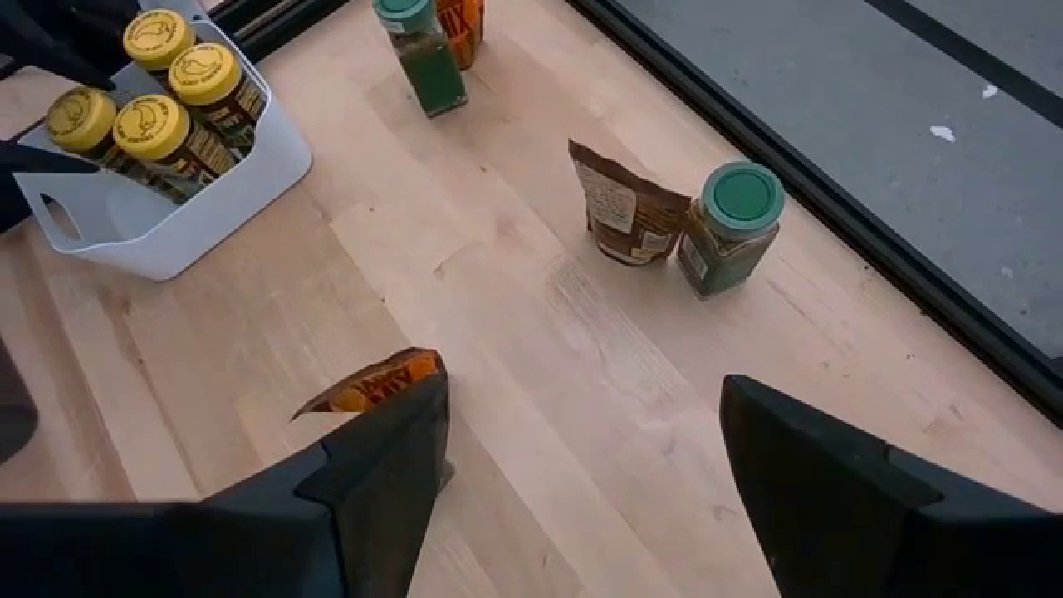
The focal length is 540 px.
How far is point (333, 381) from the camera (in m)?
0.41
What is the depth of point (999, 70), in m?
1.35
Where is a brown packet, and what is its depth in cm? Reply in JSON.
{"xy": [636, 213], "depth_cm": 34.6}
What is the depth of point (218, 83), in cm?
38.4
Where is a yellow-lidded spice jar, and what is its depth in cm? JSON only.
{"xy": [211, 83], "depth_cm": 38.2}
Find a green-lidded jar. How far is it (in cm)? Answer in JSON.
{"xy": [736, 210], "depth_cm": 30.4}
